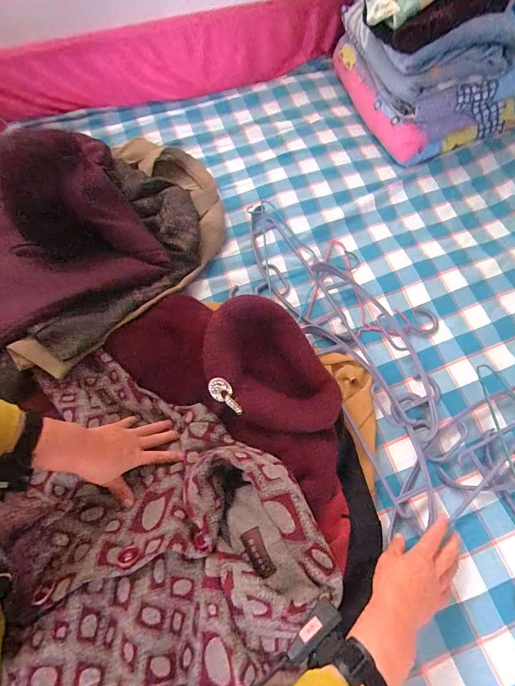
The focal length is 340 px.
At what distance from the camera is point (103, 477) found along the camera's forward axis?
0.52m

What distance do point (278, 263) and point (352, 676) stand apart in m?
0.65

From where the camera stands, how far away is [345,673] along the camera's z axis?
12.29 inches

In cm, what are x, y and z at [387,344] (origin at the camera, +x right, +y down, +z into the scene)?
(25.6, 0.3, 63.2)

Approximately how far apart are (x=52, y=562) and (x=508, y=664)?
0.61 metres

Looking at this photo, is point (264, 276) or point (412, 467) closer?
point (412, 467)

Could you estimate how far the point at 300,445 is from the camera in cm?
50.9

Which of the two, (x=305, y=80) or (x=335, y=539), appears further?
(x=305, y=80)

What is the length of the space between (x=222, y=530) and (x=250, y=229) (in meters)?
0.61

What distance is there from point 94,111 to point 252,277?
2.313 ft

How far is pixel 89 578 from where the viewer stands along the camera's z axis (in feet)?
1.45

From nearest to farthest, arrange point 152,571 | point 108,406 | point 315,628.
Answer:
point 315,628 < point 152,571 < point 108,406

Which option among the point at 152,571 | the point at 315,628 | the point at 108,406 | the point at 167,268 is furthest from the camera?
the point at 167,268

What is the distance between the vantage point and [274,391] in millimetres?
538

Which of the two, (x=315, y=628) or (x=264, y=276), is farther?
(x=264, y=276)

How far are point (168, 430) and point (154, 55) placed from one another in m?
0.97

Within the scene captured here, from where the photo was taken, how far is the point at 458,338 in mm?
621

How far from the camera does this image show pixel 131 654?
410mm

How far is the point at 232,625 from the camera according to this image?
416mm

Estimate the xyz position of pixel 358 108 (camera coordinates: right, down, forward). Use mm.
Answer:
(285, -651, 916)

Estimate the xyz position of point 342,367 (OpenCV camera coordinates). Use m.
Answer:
(0.164, 0.046, 0.623)

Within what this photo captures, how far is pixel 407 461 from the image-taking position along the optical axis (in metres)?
0.54

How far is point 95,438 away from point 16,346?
241mm
